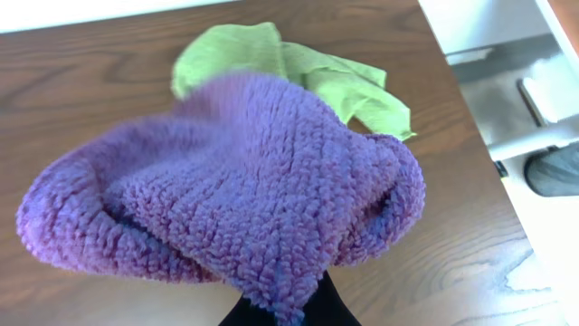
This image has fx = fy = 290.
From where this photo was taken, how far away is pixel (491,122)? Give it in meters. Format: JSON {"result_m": 1.488}
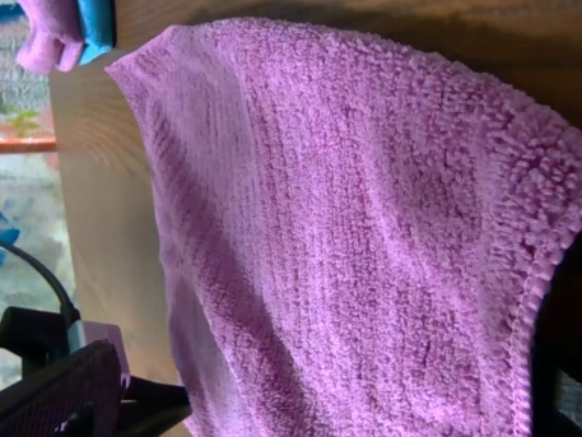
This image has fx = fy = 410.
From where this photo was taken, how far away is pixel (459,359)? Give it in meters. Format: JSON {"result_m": 0.107}
